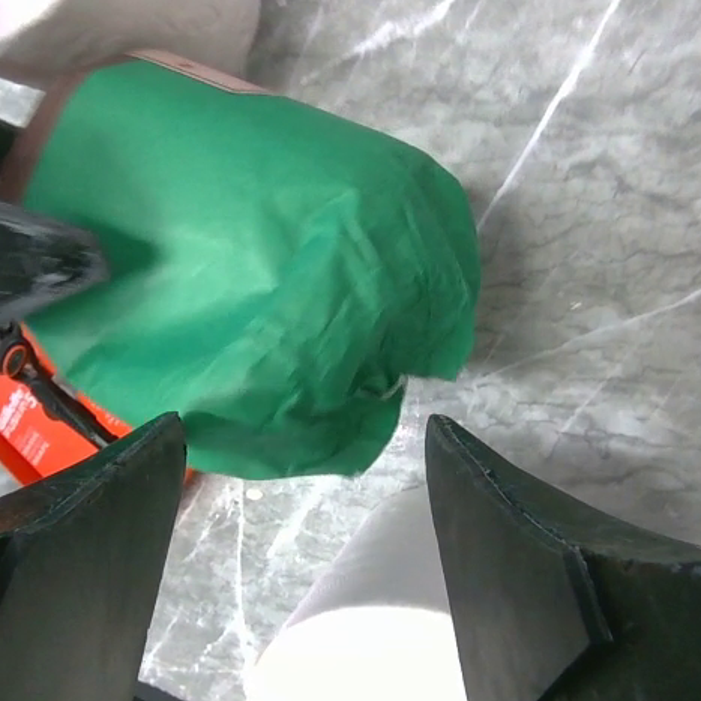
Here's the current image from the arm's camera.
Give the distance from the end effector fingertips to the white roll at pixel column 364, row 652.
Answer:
Close to 7.0 centimetres.
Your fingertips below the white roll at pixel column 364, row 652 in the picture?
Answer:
No.
